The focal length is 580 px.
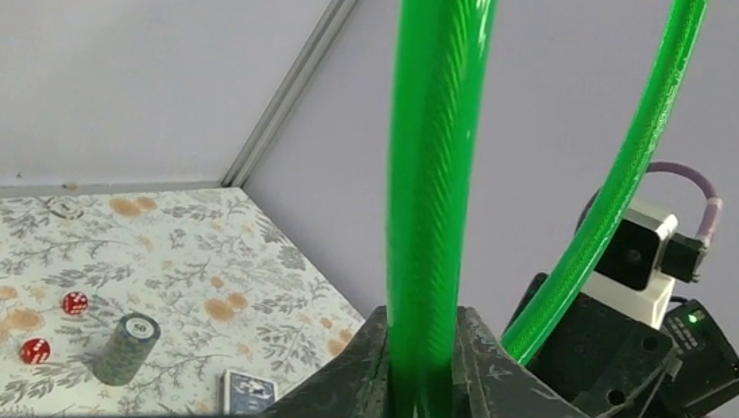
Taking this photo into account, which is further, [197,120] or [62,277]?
[197,120]

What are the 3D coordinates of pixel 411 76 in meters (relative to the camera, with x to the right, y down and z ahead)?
(0.006, -0.018, 0.081)

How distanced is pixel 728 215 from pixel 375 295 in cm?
54.5

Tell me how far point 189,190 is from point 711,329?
2.674 feet

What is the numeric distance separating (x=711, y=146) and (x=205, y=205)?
0.741 meters

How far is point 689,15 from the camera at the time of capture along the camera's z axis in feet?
0.553

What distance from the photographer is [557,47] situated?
2.595ft

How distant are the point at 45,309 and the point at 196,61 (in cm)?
38.2

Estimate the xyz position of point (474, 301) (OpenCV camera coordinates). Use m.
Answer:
(0.163, 0.143, 0.879)

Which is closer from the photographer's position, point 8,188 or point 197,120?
point 8,188

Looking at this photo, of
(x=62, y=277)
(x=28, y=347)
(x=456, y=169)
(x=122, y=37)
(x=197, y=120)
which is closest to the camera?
(x=456, y=169)

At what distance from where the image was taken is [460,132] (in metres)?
0.084

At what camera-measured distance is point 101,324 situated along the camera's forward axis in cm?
65.5

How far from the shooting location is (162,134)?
0.894 m

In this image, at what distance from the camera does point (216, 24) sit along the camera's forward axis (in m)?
0.818

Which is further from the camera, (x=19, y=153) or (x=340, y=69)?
(x=340, y=69)

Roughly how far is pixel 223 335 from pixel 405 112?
70.6cm

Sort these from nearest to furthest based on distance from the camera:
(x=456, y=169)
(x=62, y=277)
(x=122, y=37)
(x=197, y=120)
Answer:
(x=456, y=169) → (x=62, y=277) → (x=122, y=37) → (x=197, y=120)

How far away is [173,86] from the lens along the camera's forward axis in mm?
843

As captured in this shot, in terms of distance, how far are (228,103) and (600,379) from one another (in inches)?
31.48

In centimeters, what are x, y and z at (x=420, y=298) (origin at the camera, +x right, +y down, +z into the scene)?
(0.9, 1.5, 9.5)

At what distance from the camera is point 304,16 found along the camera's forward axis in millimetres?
922

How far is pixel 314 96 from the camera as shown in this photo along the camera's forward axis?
1.001 meters
